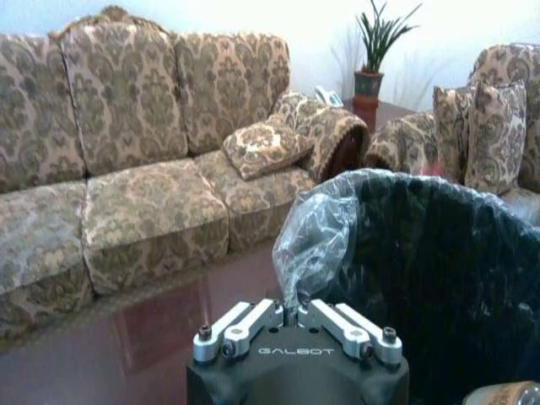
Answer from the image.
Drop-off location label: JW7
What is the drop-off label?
The drop-off label is JW7.
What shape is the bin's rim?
The bin's rim is rounded.
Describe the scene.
A robot gripper is in the foreground of a room with a patterned sofa and a matching seat to the right. A dark bin lined with clear plastic stands on the right. Behind it, a potted plant sits on a side table against a pale wall.
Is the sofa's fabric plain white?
No, it's patterned in brown and beige.
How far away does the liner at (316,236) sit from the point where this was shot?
About 24 cm.
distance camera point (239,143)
About 153 cm.
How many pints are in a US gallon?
There are 8 pints in a US gallon.
